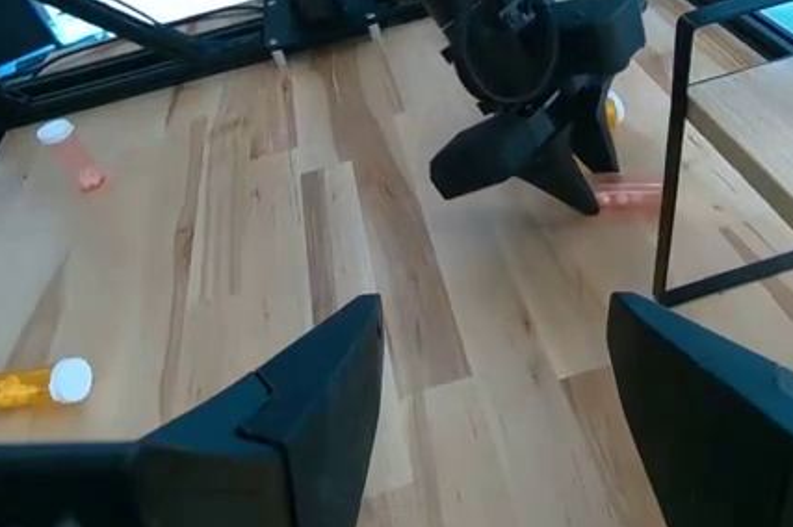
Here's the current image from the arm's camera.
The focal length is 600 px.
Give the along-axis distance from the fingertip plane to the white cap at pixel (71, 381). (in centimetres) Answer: Around 20.9 centimetres to go.
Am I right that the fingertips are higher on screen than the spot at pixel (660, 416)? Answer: Yes.
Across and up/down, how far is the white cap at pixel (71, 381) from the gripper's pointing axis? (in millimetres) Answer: You'd move 242 millimetres to the left and 169 millimetres down.
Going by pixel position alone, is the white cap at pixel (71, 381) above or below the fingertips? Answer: In the image, the white cap at pixel (71, 381) is below the fingertips.
